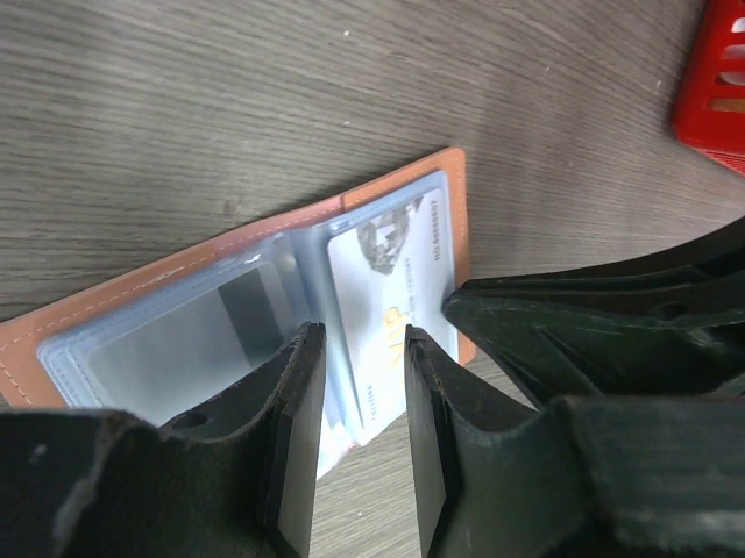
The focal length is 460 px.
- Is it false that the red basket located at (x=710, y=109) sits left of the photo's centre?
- yes
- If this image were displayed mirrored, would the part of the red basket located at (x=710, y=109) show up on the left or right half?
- left
